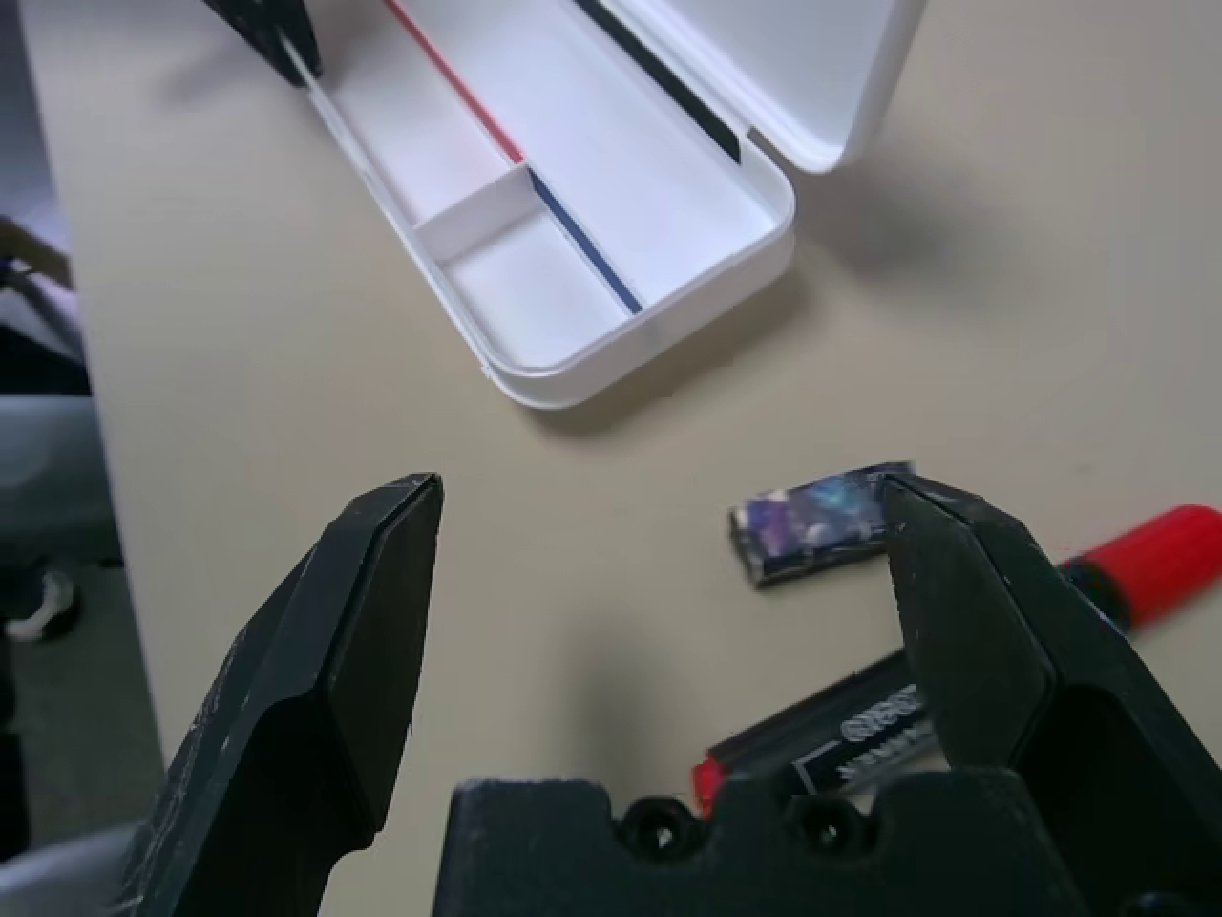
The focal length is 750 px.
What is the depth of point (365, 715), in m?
0.085
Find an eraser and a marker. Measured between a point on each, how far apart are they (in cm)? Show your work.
Eraser: at (825, 520), depth ≈ 15.7 cm
Marker: at (1148, 560), depth ≈ 14.5 cm
Difference across the image ≈ 6.0 cm
Depth difference = 15.7 - 14.5 = 1.2 cm
Straight-line distance = sqrt(difference across the image^2 + depth difference^2) = sqrt(6.0^2 + 1.2^2) = 6.1 cm
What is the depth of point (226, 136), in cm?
24.4
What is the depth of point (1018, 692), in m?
0.080
